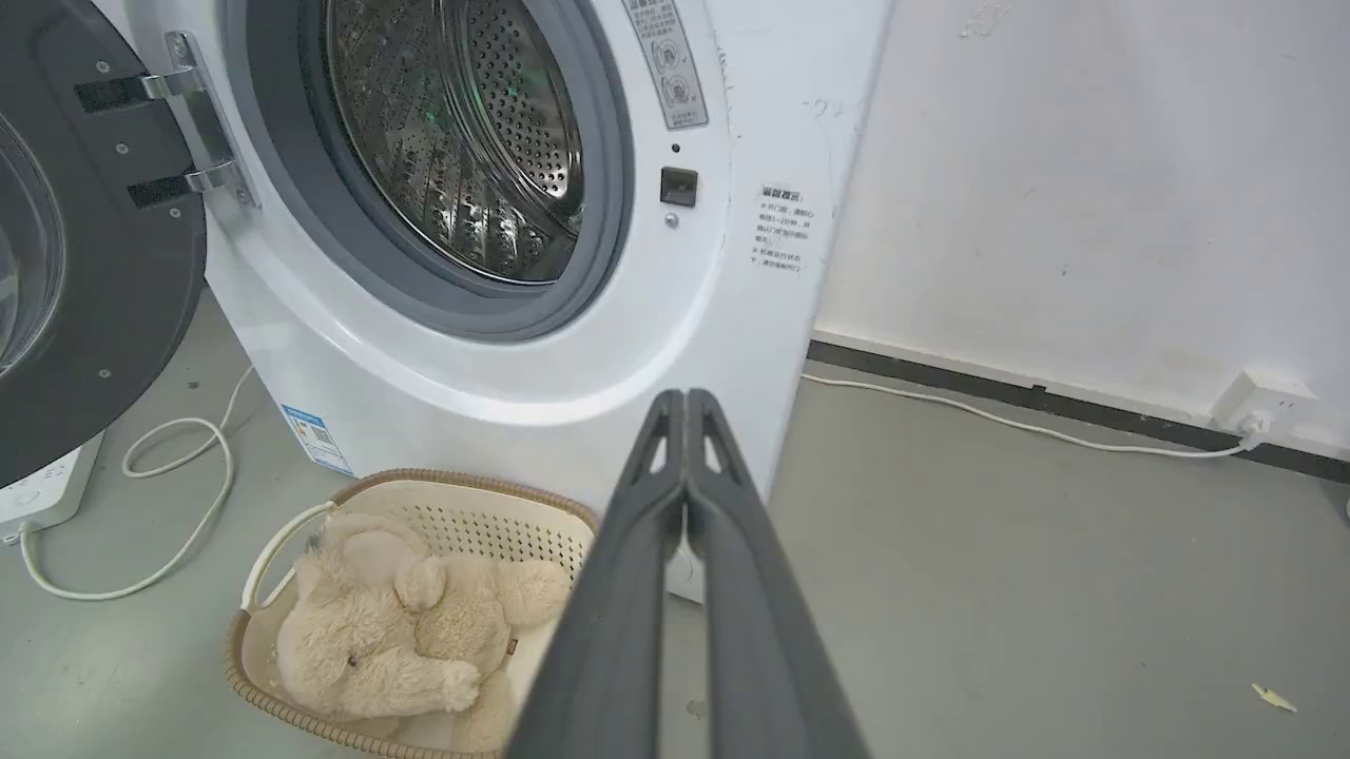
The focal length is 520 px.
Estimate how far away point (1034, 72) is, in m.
0.611
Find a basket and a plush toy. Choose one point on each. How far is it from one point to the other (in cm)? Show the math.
Basket: at (489, 518), depth ≈ 56.3 cm
Plush toy: at (359, 676), depth ≈ 40.3 cm
Gap across the image ≈ 9.8 cm
Depth gap = 56.3 − 40.3 = 16.0 cm
Total distance = √(gap across the image² + depth gap²) = √(9.8² + 16.0²) = 18.8 cm
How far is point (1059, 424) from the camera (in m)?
0.835
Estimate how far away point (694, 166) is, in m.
0.305
